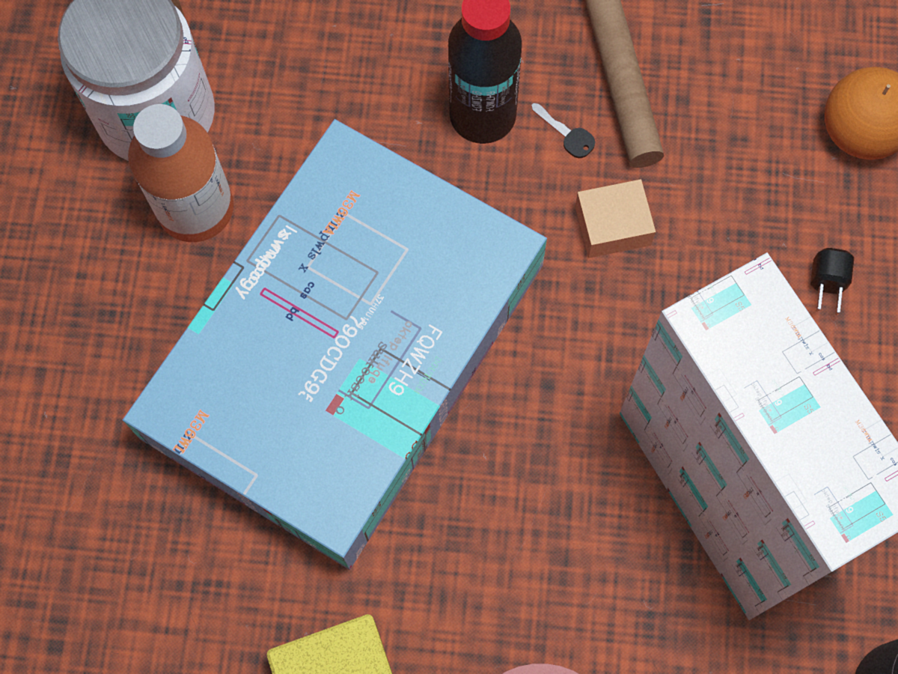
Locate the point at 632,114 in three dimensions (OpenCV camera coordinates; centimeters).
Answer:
(12.6, -15.3, 96.2)

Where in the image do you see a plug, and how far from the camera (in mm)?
(831, 273), 921 mm

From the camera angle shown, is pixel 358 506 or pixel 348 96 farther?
pixel 348 96

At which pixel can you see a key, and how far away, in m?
(572, 137), 0.981 m

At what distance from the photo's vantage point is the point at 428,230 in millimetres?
909

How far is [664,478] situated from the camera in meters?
0.898

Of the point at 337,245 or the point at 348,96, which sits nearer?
the point at 337,245

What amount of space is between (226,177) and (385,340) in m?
0.186

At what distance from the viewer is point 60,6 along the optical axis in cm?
102.1

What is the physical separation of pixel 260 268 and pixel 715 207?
316 millimetres

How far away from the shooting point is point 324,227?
0.910m

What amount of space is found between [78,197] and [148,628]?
0.304 meters

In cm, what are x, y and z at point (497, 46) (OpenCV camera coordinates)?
(3.0, -18.1, 87.4)

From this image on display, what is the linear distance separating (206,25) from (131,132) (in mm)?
131

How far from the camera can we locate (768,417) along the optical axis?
70.5 cm

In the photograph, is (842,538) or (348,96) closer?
(842,538)

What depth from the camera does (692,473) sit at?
0.828 metres

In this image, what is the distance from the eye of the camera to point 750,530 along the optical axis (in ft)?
2.544

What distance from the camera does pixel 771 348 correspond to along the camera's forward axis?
717 mm
